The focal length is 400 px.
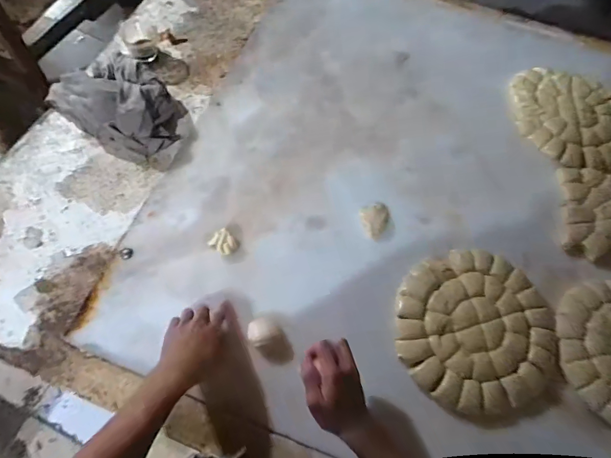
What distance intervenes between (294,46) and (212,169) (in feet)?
1.348

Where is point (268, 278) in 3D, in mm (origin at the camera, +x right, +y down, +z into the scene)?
(-71, 92, 737)

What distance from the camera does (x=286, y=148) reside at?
33.10 inches

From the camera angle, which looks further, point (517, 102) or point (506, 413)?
point (517, 102)

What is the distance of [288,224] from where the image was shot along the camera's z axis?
0.750m

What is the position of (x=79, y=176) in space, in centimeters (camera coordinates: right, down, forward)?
(-44.6, -10.3, 76.4)

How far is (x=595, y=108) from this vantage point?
0.980 m

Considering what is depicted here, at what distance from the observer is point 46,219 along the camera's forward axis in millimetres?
717

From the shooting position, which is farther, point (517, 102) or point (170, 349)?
point (517, 102)

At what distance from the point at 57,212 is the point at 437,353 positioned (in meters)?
0.729

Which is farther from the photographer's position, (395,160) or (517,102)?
(517,102)

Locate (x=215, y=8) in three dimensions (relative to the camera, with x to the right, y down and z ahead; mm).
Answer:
(-230, -561, 1002)

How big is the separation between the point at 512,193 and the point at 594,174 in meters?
0.157

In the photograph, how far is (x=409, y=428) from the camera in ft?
2.124

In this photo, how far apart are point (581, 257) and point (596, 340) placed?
0.173 meters

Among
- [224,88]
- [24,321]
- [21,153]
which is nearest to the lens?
[24,321]

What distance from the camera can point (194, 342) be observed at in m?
0.571

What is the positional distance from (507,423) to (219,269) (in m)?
0.546

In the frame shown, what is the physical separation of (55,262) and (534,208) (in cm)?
97.9

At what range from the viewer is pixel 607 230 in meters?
0.812

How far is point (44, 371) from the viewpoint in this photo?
0.619m

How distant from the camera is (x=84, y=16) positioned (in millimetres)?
1661

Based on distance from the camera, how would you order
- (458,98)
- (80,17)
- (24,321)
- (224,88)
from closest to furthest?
(24,321), (224,88), (458,98), (80,17)
